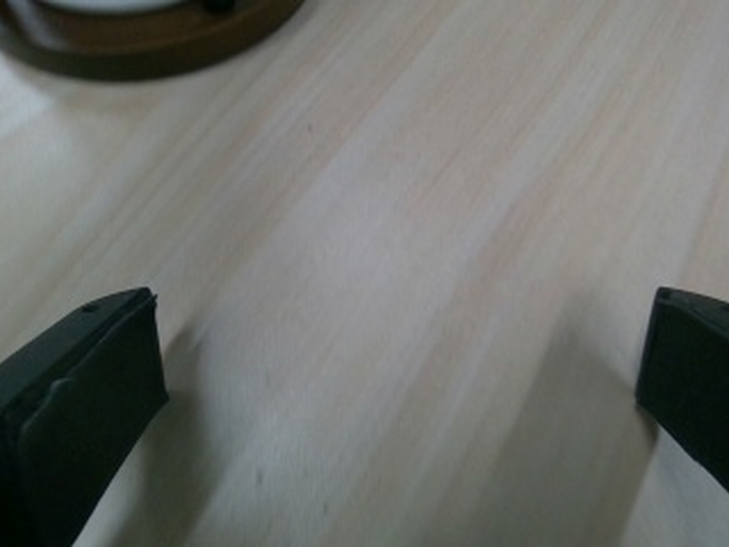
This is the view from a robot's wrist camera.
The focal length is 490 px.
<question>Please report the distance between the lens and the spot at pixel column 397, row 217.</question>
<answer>111 mm</answer>
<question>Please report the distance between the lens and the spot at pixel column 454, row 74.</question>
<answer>133 mm</answer>
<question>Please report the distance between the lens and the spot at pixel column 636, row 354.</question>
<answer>99 mm</answer>
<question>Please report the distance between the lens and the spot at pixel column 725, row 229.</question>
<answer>114 mm</answer>
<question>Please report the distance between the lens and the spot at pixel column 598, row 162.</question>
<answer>121 mm</answer>
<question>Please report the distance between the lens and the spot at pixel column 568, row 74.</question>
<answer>135 mm</answer>
